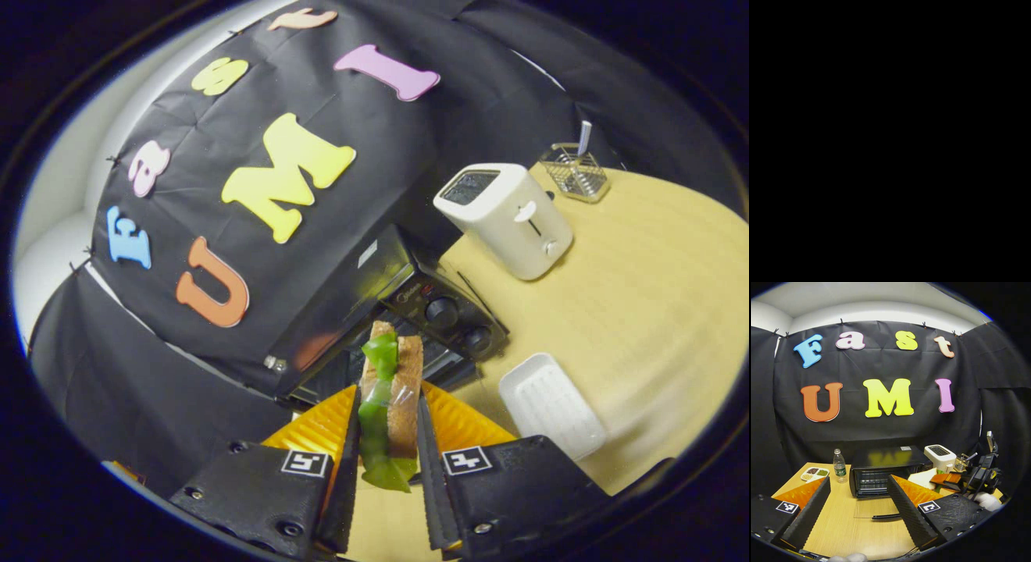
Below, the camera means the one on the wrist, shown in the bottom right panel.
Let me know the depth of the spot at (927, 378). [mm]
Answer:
~883 millimeters
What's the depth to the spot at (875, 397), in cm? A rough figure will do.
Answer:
~83 centimeters
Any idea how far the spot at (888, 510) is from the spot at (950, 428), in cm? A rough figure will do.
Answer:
~81 centimeters
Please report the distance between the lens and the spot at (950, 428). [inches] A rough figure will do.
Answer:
~37 inches
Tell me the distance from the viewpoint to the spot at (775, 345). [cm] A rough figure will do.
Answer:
~48 centimeters
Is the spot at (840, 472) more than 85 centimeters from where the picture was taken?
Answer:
no
